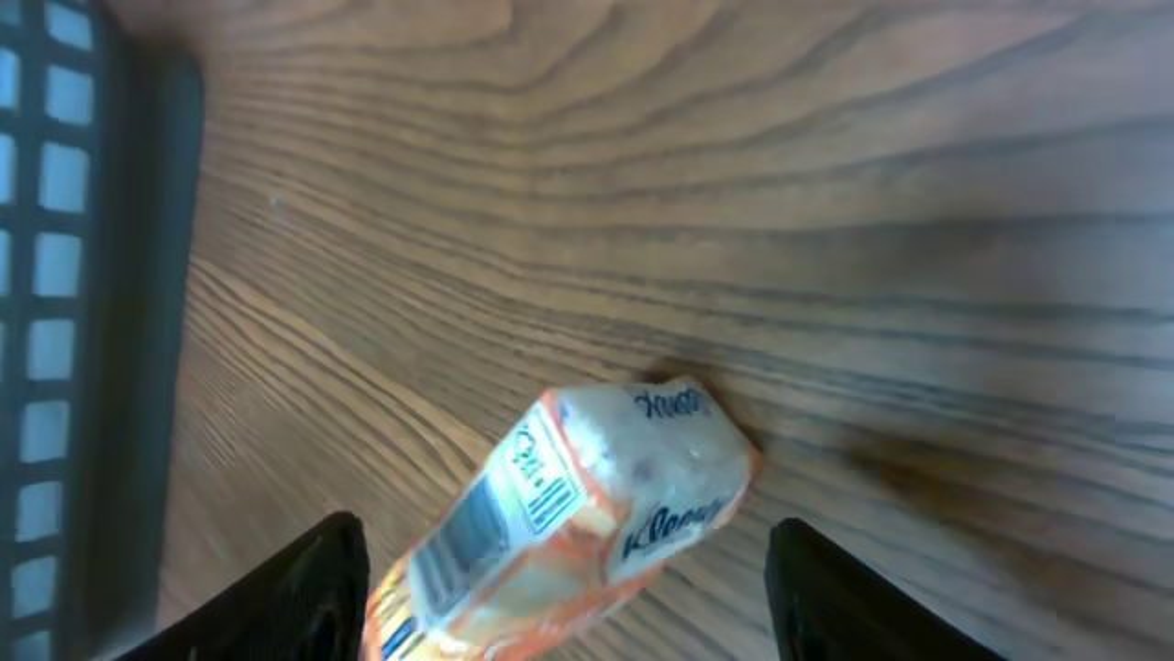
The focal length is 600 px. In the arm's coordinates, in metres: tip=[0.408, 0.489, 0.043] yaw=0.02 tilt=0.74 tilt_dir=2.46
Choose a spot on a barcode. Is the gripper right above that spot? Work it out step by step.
Barcode: pixel (466, 544)
Spot straight below the gripper: (580, 546)
Error right in the image ~ -0.019 m
Error up in the image ~ -0.003 m
Image right, in the arm's axes = (cos(yaw), sin(yaw)) = (cos(0.02), sin(0.02)) = (1.000, 0.020)
Image up, in the arm's axes = (-sin(yaw), cos(yaw)) = (-0.020, 1.000)
Move = error right * image right + error up * image up = -0.019 * (1.000, 0.020) + (-0.003) * (-0.020, 1.000) = (-0.019, -0.003) m
Target = tip + move = (0.408, 0.489) + (-0.019, -0.003) = (0.389, 0.486) m
Distance to move = sqrt((-0.019)**2 + (-0.003)**2) = 0.019 m
Lined up (within 0.02 m)? 0.019 < 0.02, so yes
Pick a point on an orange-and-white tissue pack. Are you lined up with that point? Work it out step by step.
Orange-and-white tissue pack: pixel (617, 470)
Spot straight below the gripper: (580, 546)
Error right in the image ~ 0.007 m
Error up in the image ~ 0.013 m
Image right, in the arm's axes = (cos(yaw), sin(yaw)) = (cos(0.02), sin(0.02)) = (1.000, 0.020)
Image up, in the arm's axes = (-sin(yaw), cos(yaw)) = (-0.020, 1.000)
Move = error right * image right + error up * image up = 0.007 * (1.000, 0.020) + 0.013 * (-0.020, 1.000) = (0.007, 0.013) m
Target = tip + move = (0.408, 0.489) + (0.007, 0.013) = (0.415, 0.502) m
Distance to move = sqrt(0.007**2 + 0.013**2) = 0.015 m
Lined up (within 0.02 m)? 0.015 < 0.02, so yes
